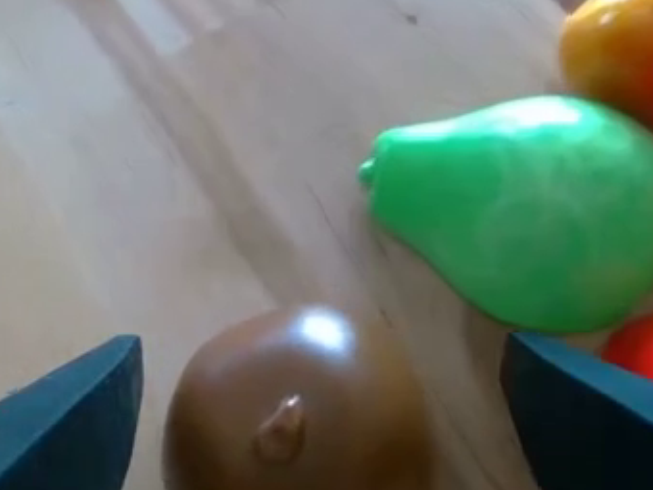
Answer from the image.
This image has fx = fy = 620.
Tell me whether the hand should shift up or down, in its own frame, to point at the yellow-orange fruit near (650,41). up
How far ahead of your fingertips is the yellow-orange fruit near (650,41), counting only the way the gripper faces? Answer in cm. 2.7
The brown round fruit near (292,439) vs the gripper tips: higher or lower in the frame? lower
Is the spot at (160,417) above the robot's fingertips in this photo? no
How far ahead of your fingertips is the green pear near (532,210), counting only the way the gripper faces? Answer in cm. 1.0
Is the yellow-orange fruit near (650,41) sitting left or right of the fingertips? right
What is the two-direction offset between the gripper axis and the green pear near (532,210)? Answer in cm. right: 3.5; up: 2.3
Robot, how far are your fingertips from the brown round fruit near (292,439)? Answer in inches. 0.9
